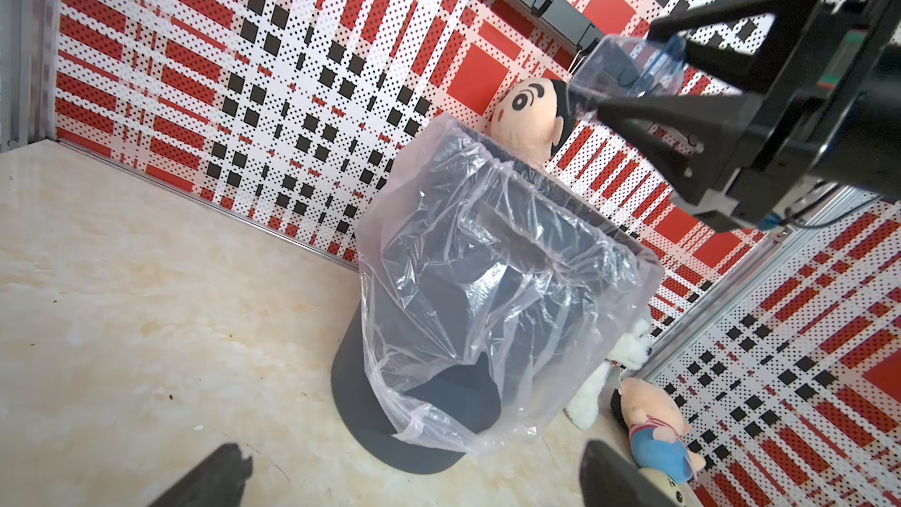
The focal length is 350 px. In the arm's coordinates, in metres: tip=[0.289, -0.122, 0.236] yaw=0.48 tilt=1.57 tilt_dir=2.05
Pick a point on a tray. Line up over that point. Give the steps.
Tray: at (623, 69)
Spot straight below the gripper: below the image
Offset right in the image ≈ 0.072 m
Offset up in the image ≈ 0.184 m
Image right, in the arm's axes = (cos(yaw), sin(yaw)) = (cos(0.48), sin(0.48)) = (0.887, 0.462)
Image up, in the arm's axes = (-sin(yaw), cos(yaw)) = (-0.462, 0.887)
Move = offset right × image right + offset up × image up = 0.072 × (0.887, 0.462) + 0.184 × (-0.462, 0.887) = (-0.021, 0.196) m
Target = tip + move = (0.289, -0.122) + (-0.021, 0.196) = (0.268, 0.074) m
Length of the move = √((-0.021)² + 0.196²) = 0.197 m
Lined up before moving (within 0.02 m)? 0.197 ≥ 0.02, so no
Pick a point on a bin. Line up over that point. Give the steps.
Bin: at (472, 306)
Spot straight below the gripper: below the image
Offset right in the image ≈ 0.061 m
Offset up in the image ≈ 0.142 m
Image right, in the arm's axes = (cos(yaw), sin(yaw)) = (cos(0.48), sin(0.48)) = (0.887, 0.462)
Image up, in the arm's axes = (-sin(yaw), cos(yaw)) = (-0.462, 0.887)
Move = offset right × image right + offset up × image up = 0.061 × (0.887, 0.462) + 0.142 × (-0.462, 0.887) = (-0.011, 0.154) m
Target = tip + move = (0.289, -0.122) + (-0.011, 0.154) = (0.278, 0.032) m
Length of the move = √((-0.011)² + 0.154²) = 0.154 m
Lined up before moving (within 0.02 m)? 0.154 ≥ 0.02, so no
